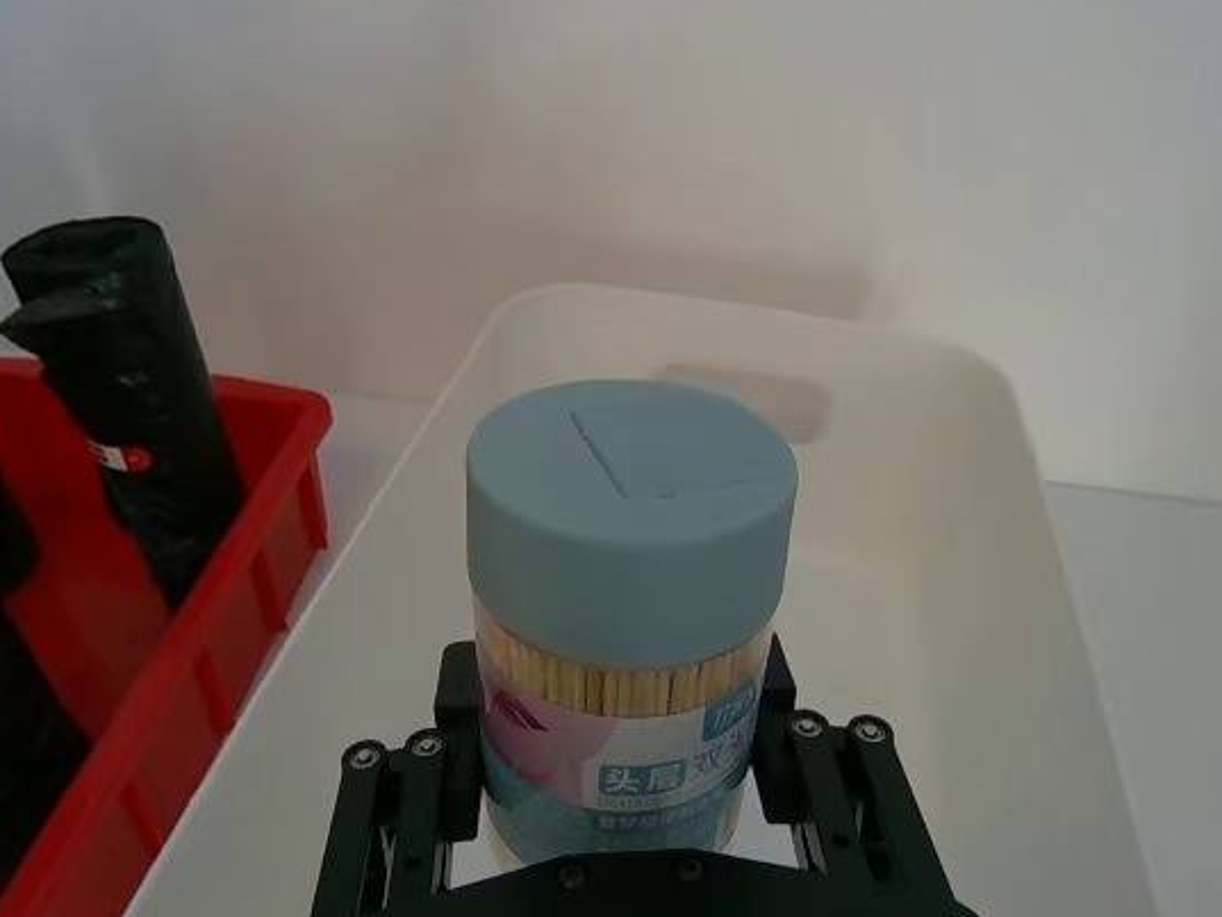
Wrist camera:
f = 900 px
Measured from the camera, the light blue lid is 10.8 cm away.
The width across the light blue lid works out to 4.1 cm.
